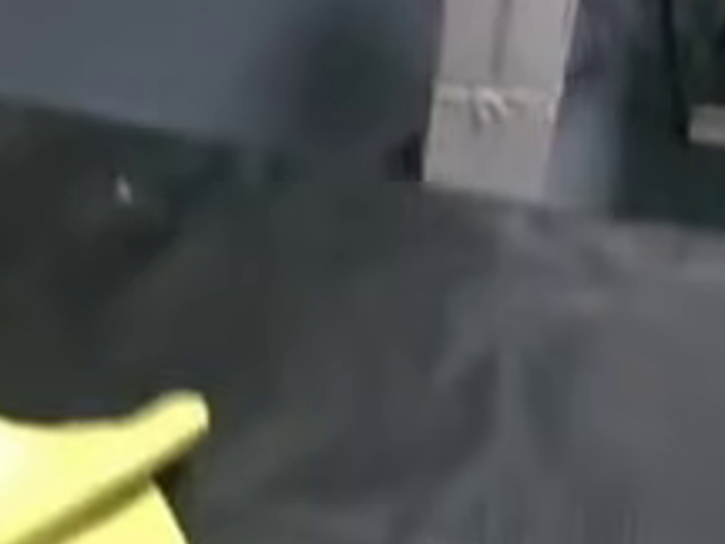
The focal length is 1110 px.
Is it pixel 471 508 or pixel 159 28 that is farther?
pixel 159 28

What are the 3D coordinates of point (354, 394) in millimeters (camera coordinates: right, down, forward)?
(-3, 33, 296)

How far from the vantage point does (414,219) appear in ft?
1.16

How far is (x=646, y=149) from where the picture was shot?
1.84m

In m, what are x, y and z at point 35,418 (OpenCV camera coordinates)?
(-0.087, 0.038, 0.281)

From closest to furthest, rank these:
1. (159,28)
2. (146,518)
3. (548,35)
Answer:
(146,518) < (548,35) < (159,28)

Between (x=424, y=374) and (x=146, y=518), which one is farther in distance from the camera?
(x=424, y=374)

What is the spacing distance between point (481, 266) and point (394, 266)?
26 millimetres

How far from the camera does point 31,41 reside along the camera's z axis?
80.95 inches

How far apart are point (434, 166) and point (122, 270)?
0.80 metres

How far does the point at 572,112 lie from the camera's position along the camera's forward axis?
1.90 meters

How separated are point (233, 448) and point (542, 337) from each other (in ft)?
0.31

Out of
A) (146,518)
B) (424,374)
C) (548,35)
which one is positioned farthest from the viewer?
(548,35)

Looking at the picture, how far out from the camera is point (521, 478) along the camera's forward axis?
27.8 centimetres

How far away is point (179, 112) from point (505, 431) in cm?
167.4

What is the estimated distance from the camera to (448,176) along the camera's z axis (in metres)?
1.10

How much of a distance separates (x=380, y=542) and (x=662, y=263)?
0.442ft

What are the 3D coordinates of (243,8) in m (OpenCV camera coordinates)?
(-0.238, -0.506, 2.180)

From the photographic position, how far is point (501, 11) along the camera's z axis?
3.280 ft

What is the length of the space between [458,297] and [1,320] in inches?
5.20

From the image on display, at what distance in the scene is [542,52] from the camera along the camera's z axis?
102.1 cm

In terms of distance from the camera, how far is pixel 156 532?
250 millimetres
